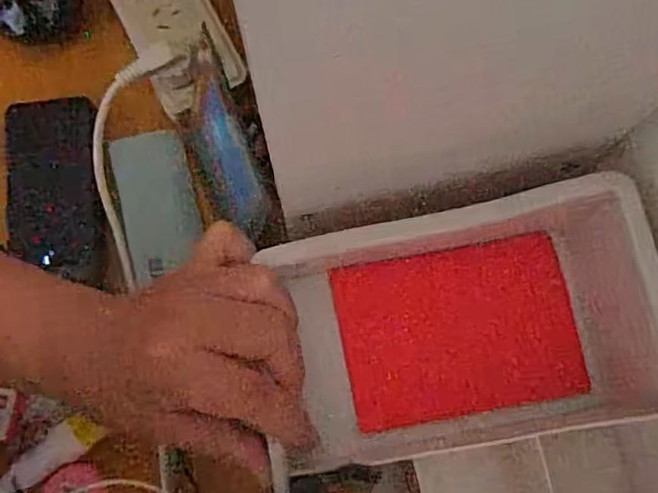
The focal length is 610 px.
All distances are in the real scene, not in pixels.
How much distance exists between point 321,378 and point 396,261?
0.07m

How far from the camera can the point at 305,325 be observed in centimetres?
31.7

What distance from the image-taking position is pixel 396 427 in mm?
287

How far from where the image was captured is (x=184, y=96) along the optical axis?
510 mm

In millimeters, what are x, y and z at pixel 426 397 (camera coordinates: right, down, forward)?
(47, 73, 293)

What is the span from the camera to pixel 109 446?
464mm

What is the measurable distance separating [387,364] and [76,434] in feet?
0.94

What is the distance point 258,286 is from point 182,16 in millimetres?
362

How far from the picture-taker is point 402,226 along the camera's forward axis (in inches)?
10.46

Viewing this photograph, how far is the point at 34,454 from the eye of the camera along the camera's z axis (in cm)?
45.4

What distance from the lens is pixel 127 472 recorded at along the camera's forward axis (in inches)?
17.97

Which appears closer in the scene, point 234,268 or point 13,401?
point 234,268

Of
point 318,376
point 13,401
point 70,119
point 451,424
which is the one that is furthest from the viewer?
point 70,119

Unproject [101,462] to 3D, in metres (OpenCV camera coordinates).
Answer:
(-0.171, 0.163, 0.458)

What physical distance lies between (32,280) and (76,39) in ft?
1.15

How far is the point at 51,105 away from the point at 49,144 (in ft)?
0.11

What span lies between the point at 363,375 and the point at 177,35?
14.60 inches

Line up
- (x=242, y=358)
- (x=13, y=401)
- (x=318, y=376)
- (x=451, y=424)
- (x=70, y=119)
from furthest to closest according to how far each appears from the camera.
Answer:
(x=70, y=119) → (x=13, y=401) → (x=318, y=376) → (x=451, y=424) → (x=242, y=358)

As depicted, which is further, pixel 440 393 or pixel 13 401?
pixel 13 401

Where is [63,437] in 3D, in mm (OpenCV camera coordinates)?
(-201, 144, 459)

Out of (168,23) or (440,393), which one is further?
(168,23)

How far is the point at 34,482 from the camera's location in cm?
44.9

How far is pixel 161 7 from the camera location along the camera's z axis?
53.5cm
